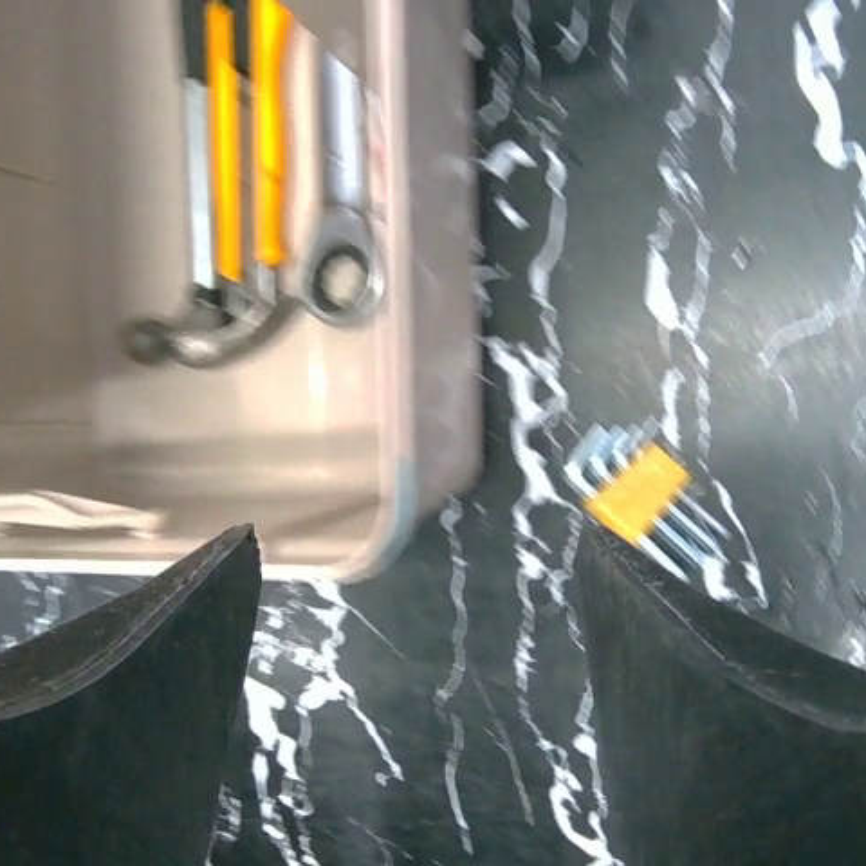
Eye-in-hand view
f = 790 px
Am I, at my fingertips, closer than 100mm to the toolbox seen at (128,199)? (yes/no)

no

